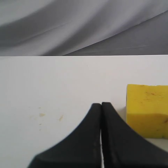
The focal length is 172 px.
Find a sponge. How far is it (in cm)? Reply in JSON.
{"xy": [160, 110], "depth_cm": 30.8}
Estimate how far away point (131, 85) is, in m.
0.38
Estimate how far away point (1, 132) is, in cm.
36.4
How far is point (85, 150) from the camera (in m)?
0.06
